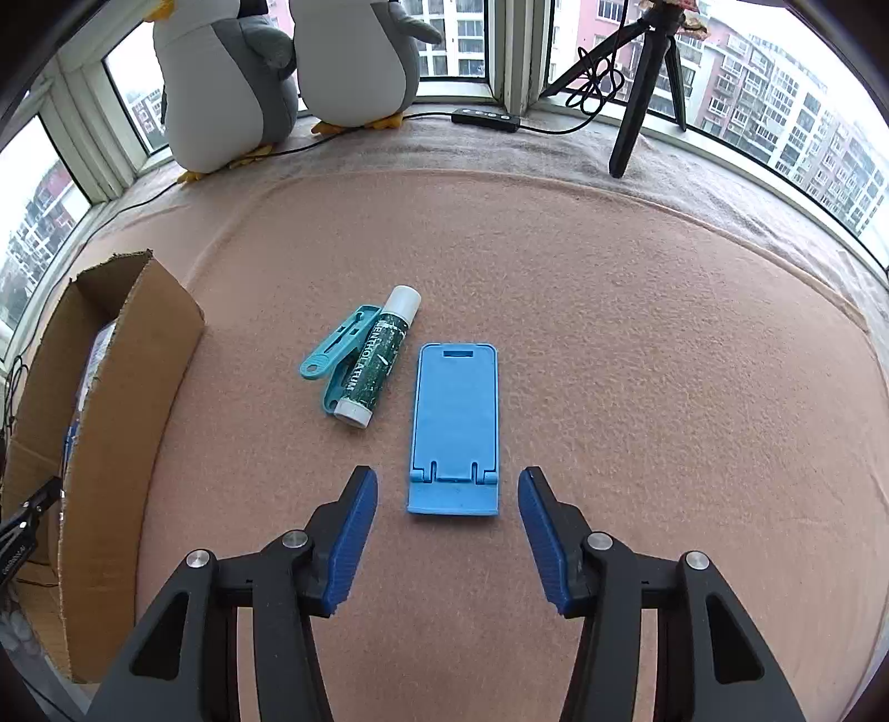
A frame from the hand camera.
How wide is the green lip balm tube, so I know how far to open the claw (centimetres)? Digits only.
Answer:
1.5
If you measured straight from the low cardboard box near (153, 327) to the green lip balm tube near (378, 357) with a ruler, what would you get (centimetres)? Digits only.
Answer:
12.8
